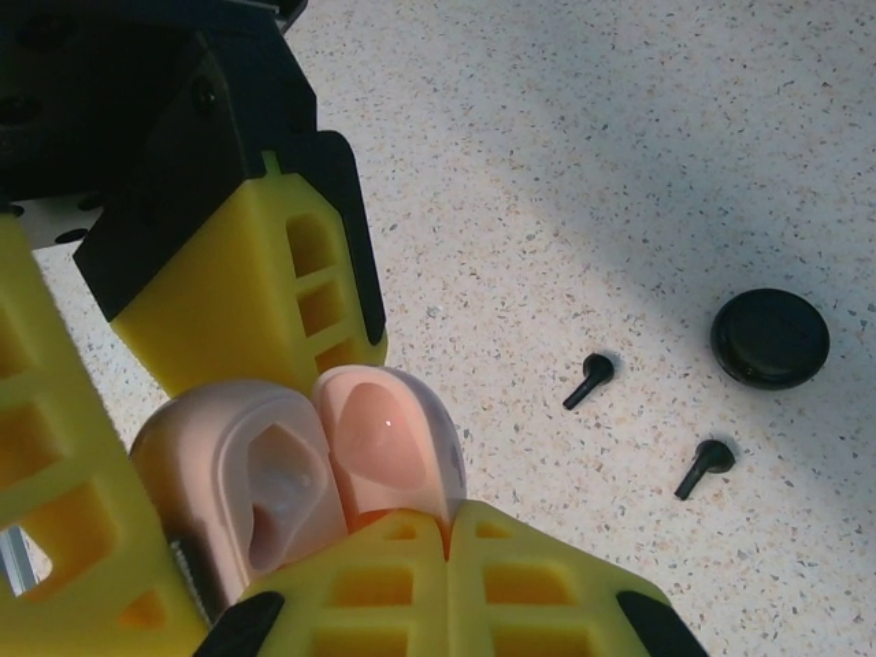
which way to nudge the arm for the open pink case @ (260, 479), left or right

left

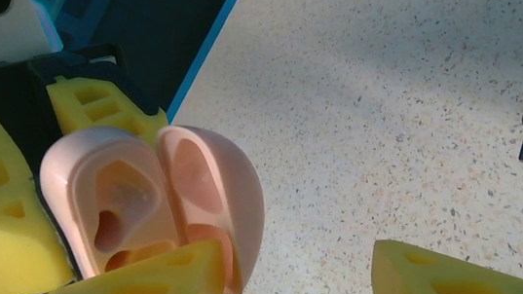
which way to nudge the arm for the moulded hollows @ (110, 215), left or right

left

